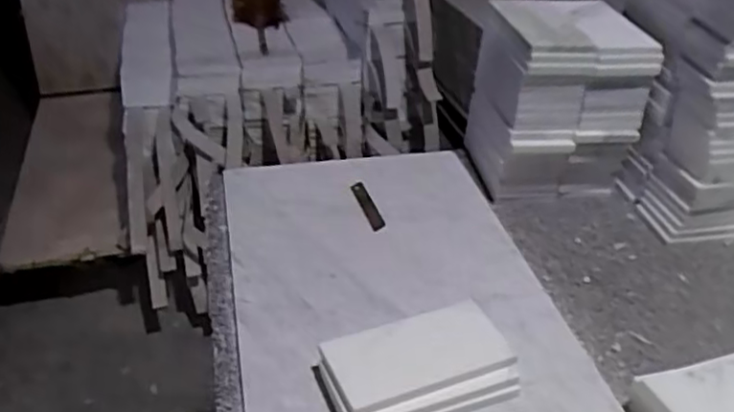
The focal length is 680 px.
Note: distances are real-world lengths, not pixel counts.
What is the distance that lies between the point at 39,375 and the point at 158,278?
0.421m

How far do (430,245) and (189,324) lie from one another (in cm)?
121.0

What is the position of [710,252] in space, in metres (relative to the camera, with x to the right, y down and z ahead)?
(0.394, 0.053, 0.785)

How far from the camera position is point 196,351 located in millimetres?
1779

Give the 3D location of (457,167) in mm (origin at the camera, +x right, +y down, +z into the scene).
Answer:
(121, -52, 912)

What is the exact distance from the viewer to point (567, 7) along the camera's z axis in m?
0.905

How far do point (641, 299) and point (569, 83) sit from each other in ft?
0.824

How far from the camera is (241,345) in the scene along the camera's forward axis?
0.621 m

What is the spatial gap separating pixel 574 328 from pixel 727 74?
0.313 m

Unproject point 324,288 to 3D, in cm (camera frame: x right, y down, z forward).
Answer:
(-4.2, 8.2, 67.7)

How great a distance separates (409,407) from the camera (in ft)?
1.752

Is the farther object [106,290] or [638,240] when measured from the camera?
[106,290]

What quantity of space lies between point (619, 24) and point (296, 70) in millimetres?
1137

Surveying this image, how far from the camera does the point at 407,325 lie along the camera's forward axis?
59.0 centimetres

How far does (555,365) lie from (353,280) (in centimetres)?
20.8

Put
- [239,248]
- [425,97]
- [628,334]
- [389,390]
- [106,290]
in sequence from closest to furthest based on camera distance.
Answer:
[389,390] < [628,334] < [239,248] < [425,97] < [106,290]

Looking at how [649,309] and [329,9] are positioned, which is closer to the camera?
[649,309]

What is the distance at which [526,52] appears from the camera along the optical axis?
761mm

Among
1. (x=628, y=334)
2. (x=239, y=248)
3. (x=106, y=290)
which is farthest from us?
(x=106, y=290)

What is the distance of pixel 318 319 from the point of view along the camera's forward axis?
0.649 meters

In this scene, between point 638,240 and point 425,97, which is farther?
point 425,97

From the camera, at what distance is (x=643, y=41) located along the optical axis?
80.4 cm

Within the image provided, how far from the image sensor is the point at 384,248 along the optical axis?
2.472 feet
